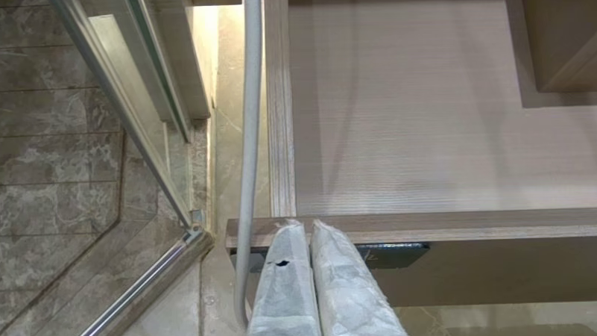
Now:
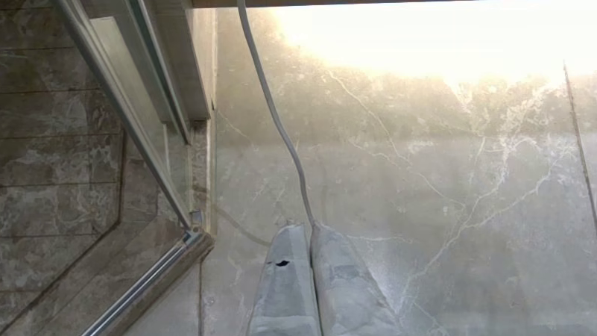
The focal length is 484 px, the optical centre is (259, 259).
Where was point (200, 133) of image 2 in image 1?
[201, 131]
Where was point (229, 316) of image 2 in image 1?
[230, 316]
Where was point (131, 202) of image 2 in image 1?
[131, 201]
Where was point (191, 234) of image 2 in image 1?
[192, 233]
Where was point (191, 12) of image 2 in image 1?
[191, 10]
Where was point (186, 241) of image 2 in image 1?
[186, 240]
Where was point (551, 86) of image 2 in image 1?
hidden
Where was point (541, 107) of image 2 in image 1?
hidden
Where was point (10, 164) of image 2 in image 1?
[9, 163]
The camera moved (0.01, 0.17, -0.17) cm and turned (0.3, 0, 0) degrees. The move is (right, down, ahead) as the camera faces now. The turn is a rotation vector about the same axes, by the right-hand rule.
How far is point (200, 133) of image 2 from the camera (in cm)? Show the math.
In image 1: (201, 131)
Lens distortion: small
Without the rotation = (201, 131) rotated by (-0.3, 0, 0) degrees = (201, 134)
Shift in x = 201 - 200 = 1 px, too small to triangulate
Depth by eye ~ 67.1 cm
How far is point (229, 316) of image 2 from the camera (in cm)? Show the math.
In image 1: (230, 316)
Lens distortion: small
Without the rotation = (230, 316) rotated by (-0.3, 0, 0) degrees = (230, 319)
Shift in y = 319 - 316 = 3 px, too small to triangulate
Depth by eye ~ 64.1 cm
